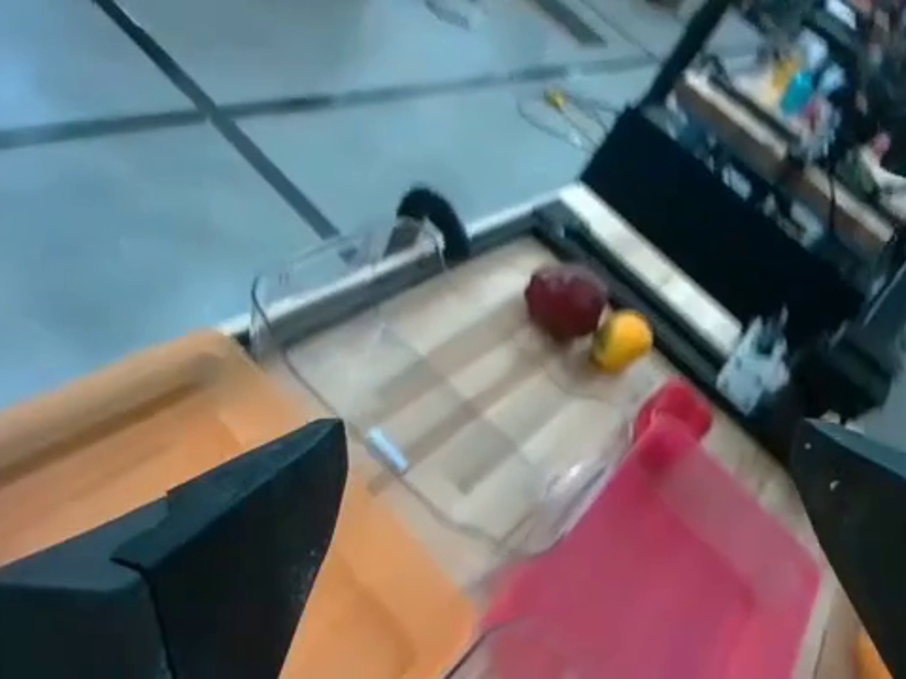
1. You're trying to reach the smooth orange bin located at (36,472). Move left or right?
left
2. If the gripper moves 30 cm in the direction it points, is it still short of the smooth orange bin located at (36,472), or not?
nope
